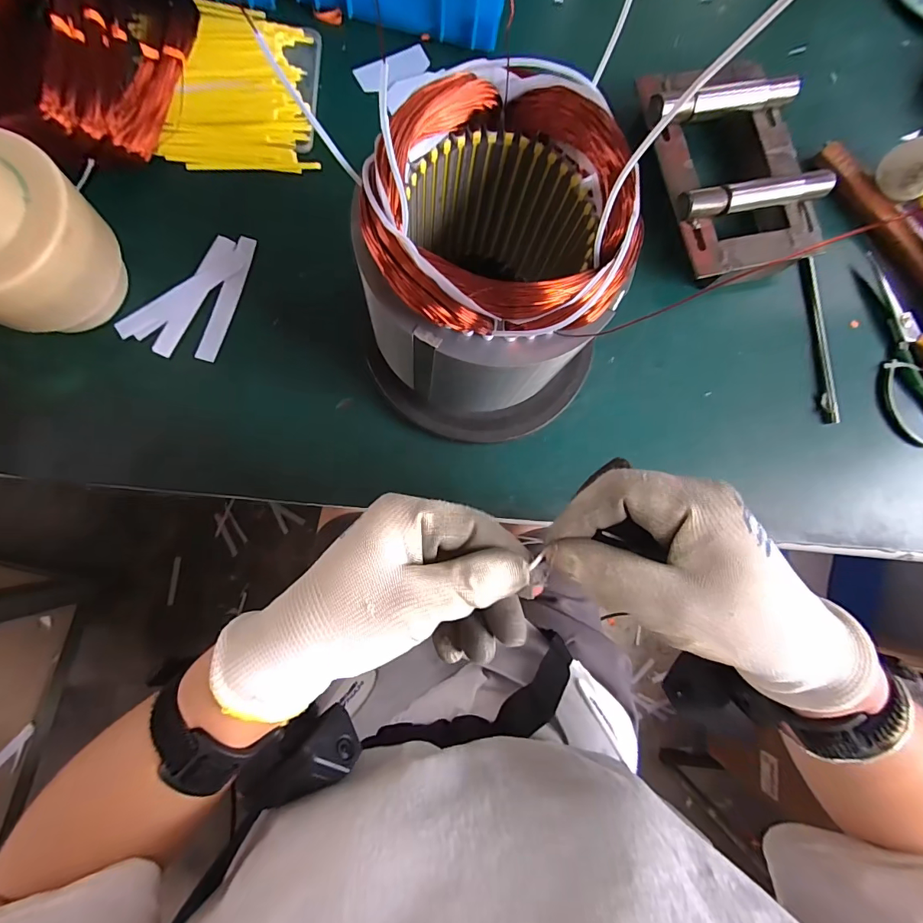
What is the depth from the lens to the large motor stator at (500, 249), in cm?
29.3
